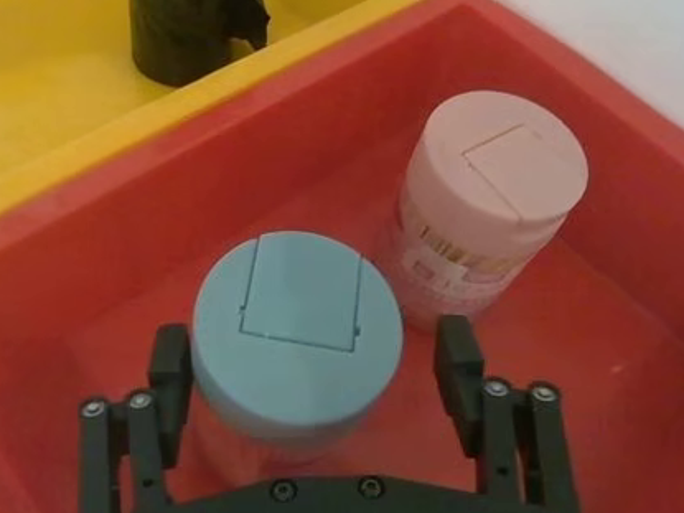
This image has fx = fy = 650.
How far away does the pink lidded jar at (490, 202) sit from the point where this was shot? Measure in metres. Approximately 0.178 metres.
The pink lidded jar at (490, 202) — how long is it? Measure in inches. around 3.0 inches
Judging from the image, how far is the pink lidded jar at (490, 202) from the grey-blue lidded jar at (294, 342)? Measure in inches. Best guess: 2.7 inches.
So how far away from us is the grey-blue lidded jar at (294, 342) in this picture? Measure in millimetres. It's 153 millimetres away.
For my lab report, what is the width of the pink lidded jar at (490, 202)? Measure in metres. Probably around 0.046 metres.
